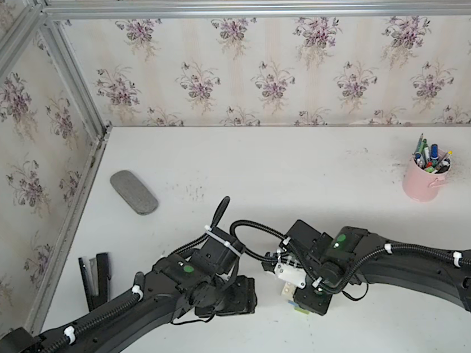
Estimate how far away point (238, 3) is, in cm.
97.0
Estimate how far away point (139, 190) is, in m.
1.041
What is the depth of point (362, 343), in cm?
83.2
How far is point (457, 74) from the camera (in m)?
1.141
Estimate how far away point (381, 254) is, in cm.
58.0
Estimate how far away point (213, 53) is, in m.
1.076
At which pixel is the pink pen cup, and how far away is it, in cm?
(424, 175), 98.3 cm
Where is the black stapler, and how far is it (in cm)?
(95, 271), 90.3 cm
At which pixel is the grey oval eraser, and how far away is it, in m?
(125, 183), 1.050 m
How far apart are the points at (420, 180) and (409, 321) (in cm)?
32.3
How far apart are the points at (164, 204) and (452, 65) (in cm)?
85.0
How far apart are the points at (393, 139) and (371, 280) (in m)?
0.689
